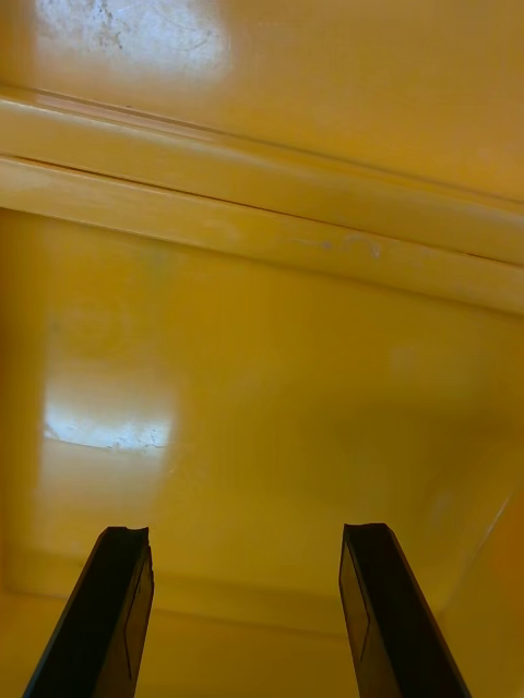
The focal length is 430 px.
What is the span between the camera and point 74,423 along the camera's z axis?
23.6 centimetres

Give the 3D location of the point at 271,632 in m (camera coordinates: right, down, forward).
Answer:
(0.014, 0.208, 0.301)

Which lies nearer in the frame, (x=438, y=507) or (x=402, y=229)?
(x=402, y=229)

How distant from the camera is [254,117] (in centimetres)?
17.5

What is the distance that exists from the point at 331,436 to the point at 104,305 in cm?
13.8

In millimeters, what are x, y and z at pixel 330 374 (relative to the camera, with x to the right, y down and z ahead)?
(41, 19, 222)

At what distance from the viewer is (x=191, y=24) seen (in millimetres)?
163

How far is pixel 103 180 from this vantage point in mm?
125

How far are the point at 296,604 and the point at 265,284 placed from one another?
0.749 feet

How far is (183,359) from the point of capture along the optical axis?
0.220 meters

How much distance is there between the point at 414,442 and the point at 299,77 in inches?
7.47

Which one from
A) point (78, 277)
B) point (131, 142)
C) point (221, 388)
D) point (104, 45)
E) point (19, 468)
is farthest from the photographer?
point (19, 468)

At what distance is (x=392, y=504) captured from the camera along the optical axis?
256mm

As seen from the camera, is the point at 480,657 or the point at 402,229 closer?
the point at 402,229

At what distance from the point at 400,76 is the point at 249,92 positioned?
0.198 ft

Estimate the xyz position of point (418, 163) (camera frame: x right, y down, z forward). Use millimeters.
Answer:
(71, -75, 181)

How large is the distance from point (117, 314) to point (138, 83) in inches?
3.99

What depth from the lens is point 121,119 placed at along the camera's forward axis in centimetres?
17.3

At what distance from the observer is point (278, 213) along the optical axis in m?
0.128

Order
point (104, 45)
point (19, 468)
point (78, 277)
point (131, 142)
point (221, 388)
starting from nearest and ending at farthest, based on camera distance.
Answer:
point (131, 142) < point (104, 45) < point (78, 277) < point (221, 388) < point (19, 468)

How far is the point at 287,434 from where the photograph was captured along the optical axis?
0.778 ft

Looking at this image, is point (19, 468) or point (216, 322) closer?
point (216, 322)

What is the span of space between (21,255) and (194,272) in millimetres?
82
